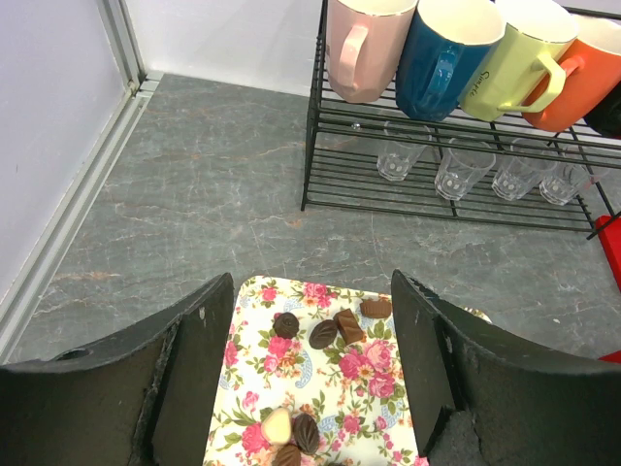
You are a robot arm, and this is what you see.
Calculate the distance from pixel (516, 168) to pixel (187, 417).
[A] 54.1cm [B] 93.3cm
A
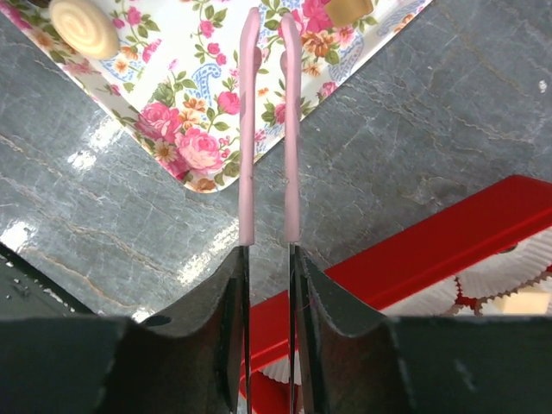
Calculate the distance from pixel (131, 191) to pixel (508, 202).
[A] 25.3cm [B] 11.6cm [C] 5.3cm [D] 2.4cm
A
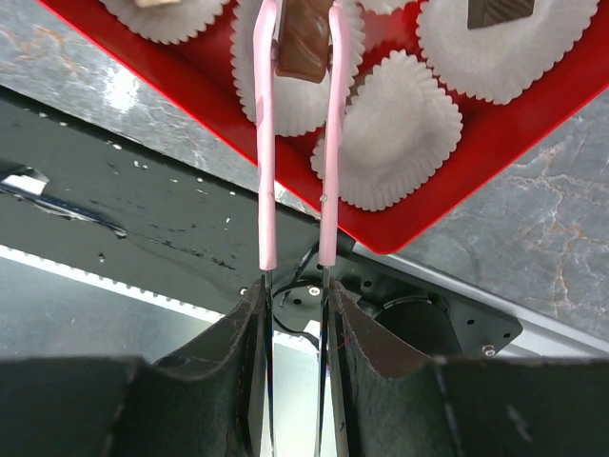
Calculate the distance from pixel (128, 227) to pixel (236, 214).
[A] 2.1cm [B] 7.8cm [C] 4.1cm
B
